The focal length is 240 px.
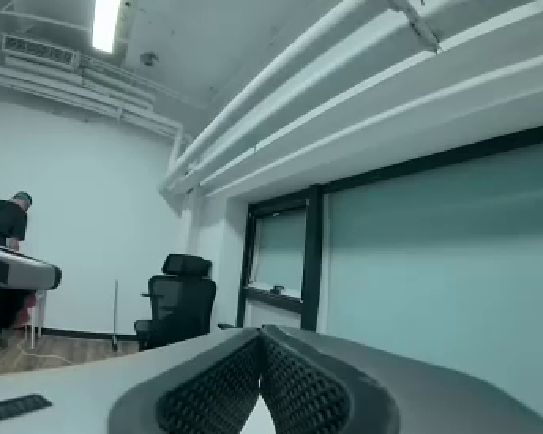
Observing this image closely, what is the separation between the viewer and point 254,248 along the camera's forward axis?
7.869 ft

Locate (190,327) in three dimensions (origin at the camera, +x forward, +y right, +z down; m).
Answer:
(1.651, -0.604, 0.833)

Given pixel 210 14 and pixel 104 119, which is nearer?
pixel 210 14

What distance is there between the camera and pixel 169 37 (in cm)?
202.9

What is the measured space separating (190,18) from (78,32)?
131.0cm

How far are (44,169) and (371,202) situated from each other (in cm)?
338.7

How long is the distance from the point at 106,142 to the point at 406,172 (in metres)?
3.23

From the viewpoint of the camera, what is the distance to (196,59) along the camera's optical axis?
2.35 m

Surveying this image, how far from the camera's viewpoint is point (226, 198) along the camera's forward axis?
2.43 meters

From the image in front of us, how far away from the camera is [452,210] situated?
106.9 centimetres

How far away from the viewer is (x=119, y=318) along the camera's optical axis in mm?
2445

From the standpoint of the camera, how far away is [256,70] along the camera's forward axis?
86.24 inches

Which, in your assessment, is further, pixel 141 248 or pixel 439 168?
pixel 141 248

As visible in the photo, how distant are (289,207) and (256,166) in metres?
0.47

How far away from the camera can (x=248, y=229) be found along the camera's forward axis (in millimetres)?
2450

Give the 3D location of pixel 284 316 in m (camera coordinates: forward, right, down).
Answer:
(1.902, 0.113, 0.825)

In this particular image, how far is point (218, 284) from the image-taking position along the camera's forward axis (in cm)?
224.4

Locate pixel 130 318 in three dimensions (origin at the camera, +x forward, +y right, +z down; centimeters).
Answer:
(251.9, -169.7, 123.6)

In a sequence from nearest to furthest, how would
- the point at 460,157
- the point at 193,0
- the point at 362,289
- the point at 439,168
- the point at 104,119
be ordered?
the point at 460,157 < the point at 439,168 < the point at 362,289 < the point at 193,0 < the point at 104,119

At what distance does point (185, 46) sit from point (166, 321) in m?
2.69

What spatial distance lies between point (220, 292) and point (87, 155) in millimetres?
2309

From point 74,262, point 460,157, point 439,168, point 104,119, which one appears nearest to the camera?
point 460,157

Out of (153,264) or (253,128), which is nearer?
(253,128)
